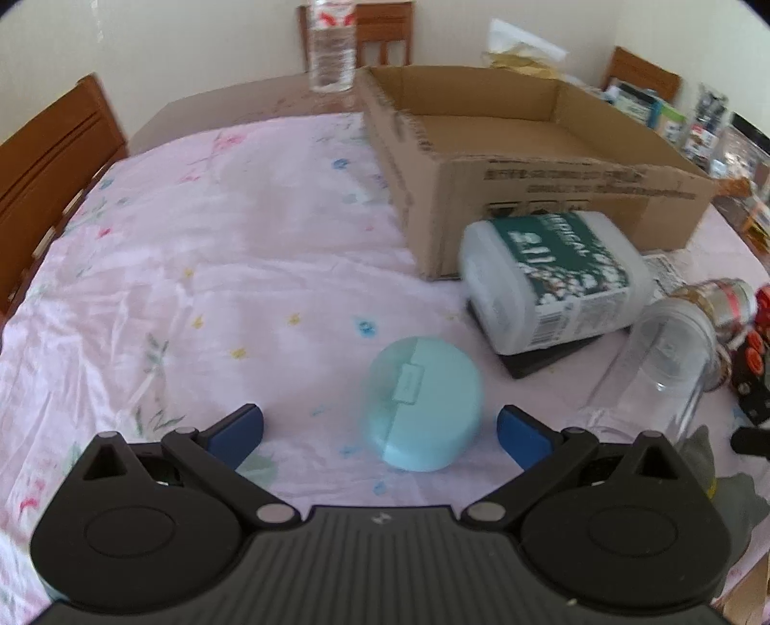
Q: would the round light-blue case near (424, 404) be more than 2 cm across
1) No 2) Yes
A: 2) Yes
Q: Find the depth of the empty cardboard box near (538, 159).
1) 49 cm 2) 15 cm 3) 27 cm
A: 2) 15 cm
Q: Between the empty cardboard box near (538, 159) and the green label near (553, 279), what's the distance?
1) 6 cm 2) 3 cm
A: 1) 6 cm
